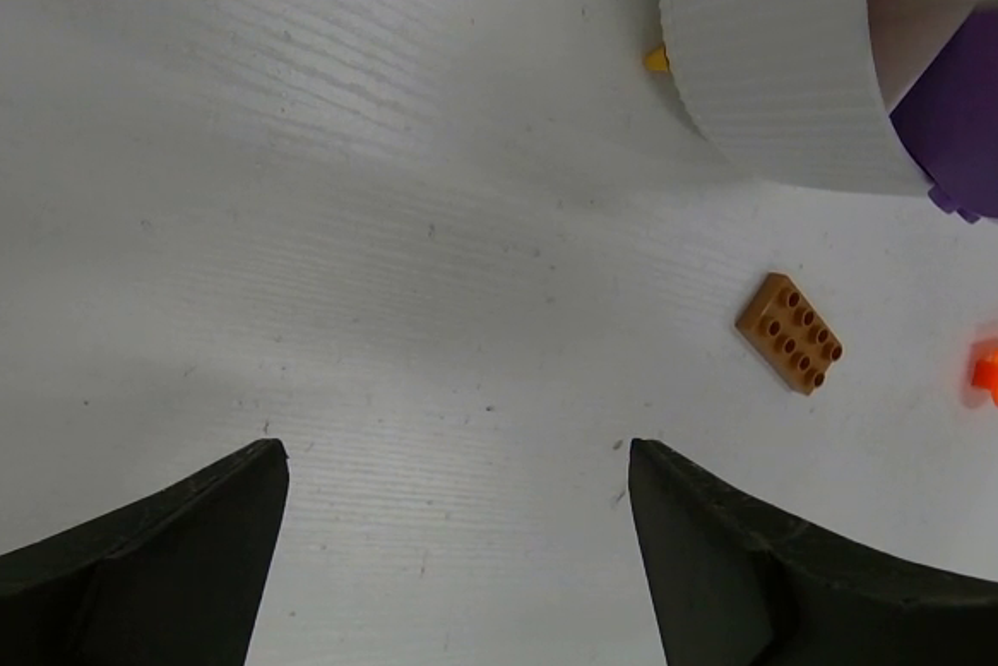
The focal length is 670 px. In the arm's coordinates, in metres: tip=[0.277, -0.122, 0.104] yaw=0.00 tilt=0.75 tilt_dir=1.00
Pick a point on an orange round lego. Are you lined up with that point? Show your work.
Orange round lego: pixel (997, 372)
Spot straight below the gripper: (340, 362)
Error right in the picture ≈ 0.404 m
Error up in the picture ≈ -0.053 m
Picture right, in the arm's axes = (cos(yaw), sin(yaw)) = (cos(0.00), sin(0.00)) = (1.000, 0.000)
Picture up, in the arm's axes = (-sin(yaw), cos(yaw)) = (0.000, 1.000)
Move = error right · picture right + error up · picture up = 0.404 · (1.000, 0.000) + (-0.053) · (0.000, 1.000) = (0.404, -0.053) m
Goal = tip + move = (0.277, -0.122) + (0.404, -0.053) = (0.681, -0.175) m
Distance to move = √(0.404² + (-0.053)²) = 0.407 m
Lined up (within 0.02 m)? 0.407 ≥ 0.02, so no
